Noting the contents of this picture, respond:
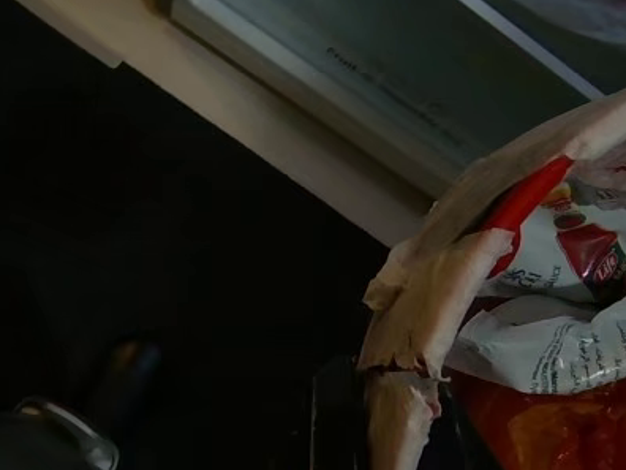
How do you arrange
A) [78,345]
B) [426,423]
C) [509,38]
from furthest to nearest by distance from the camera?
[78,345] > [509,38] > [426,423]

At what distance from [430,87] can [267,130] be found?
0.745 ft

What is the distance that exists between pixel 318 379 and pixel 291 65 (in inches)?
26.49

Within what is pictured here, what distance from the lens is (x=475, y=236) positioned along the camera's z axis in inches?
3.11

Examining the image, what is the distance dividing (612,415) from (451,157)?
61.6 cm

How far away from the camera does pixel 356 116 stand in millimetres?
736

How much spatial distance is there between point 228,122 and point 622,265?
686 millimetres

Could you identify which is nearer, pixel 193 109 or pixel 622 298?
pixel 622 298

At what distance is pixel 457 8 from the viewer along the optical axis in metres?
0.514

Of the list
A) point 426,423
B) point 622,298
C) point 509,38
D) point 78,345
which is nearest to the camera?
point 426,423

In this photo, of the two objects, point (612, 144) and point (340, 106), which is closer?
point (612, 144)

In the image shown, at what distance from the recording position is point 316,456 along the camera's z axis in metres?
0.072

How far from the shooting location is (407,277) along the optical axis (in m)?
0.093

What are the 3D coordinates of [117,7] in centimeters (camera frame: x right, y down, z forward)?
(-23.3, -27.2, 77.1)

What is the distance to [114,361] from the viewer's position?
0.702m

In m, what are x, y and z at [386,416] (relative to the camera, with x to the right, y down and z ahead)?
(0.009, 0.021, 0.074)

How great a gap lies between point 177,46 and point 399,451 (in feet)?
2.547

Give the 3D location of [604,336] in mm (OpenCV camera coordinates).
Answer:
(55, 19, 120)

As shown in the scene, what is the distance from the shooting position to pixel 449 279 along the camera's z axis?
0.079 metres

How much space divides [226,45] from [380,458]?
0.723m

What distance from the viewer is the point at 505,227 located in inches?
3.06

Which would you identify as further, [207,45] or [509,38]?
[207,45]

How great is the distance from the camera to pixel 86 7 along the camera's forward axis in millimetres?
762
